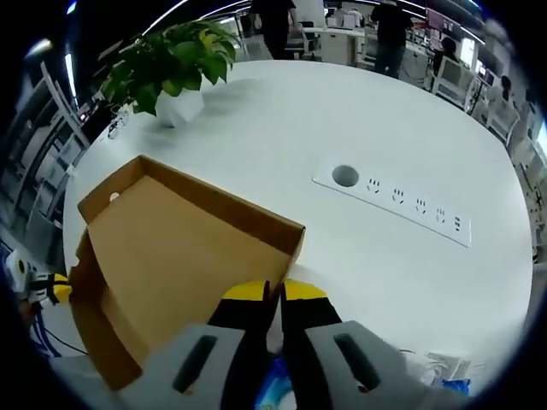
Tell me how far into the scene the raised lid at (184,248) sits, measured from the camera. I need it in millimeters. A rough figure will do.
Approximately 161 millimeters
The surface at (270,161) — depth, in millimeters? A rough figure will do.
Approximately 290 millimeters
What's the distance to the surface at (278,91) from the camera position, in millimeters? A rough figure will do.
Approximately 430 millimeters
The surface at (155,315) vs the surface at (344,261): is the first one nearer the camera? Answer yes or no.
Yes
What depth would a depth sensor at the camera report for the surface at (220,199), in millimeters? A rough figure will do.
Approximately 171 millimeters
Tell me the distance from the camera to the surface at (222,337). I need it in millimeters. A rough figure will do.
Approximately 52 millimeters
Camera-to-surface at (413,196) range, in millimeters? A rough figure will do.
Approximately 213 millimeters
